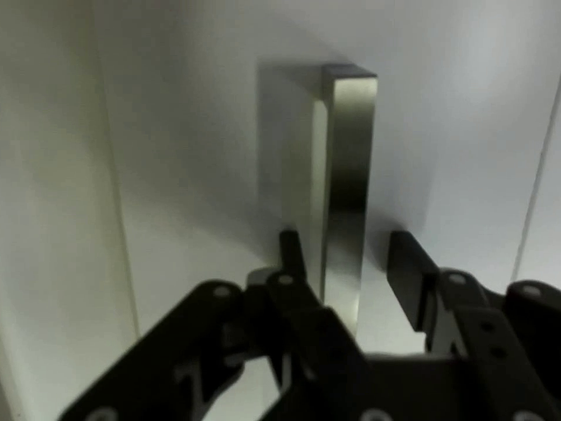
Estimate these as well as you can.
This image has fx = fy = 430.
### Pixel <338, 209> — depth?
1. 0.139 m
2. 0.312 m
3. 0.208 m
1

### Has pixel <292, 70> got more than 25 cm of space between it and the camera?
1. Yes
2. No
2

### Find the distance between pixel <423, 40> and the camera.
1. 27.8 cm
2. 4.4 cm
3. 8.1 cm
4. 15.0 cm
4

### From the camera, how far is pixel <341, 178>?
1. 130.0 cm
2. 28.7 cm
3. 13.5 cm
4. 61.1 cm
3

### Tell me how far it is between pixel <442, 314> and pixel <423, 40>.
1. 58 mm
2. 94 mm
2

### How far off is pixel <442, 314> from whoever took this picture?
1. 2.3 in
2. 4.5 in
2

